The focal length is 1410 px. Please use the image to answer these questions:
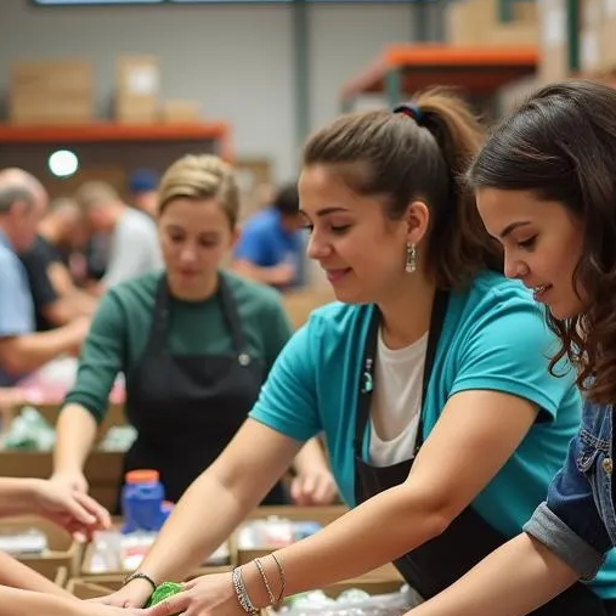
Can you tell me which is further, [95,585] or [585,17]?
[585,17]

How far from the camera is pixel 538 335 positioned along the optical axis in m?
2.27

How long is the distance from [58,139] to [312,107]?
3.13 metres

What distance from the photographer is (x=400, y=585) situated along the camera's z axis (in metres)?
2.64

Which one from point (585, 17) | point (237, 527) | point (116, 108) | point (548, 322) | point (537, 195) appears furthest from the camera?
point (116, 108)

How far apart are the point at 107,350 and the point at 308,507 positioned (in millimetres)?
739

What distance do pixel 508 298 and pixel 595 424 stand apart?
0.53 m

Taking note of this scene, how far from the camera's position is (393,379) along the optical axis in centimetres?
247

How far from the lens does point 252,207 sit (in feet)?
45.6

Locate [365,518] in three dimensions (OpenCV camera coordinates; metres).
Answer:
(0.09, 0.33, 2.19)

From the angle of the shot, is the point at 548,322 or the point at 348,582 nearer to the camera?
the point at 548,322

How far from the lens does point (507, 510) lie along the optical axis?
91.3 inches

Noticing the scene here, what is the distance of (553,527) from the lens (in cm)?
194

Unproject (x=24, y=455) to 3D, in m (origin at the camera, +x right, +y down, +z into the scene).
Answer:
(-0.81, 0.42, 3.99)

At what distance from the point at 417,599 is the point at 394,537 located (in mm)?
356

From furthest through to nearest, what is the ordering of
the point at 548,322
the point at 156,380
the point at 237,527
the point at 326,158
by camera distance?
the point at 156,380 > the point at 237,527 > the point at 326,158 > the point at 548,322

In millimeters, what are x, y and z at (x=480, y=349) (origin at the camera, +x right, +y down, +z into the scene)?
(273, 66, 2257)

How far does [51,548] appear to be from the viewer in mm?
3255

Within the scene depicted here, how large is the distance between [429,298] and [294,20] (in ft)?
44.6

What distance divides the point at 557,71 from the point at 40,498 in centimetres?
616

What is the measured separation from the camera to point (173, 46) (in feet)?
51.2

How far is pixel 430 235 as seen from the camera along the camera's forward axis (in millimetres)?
2420
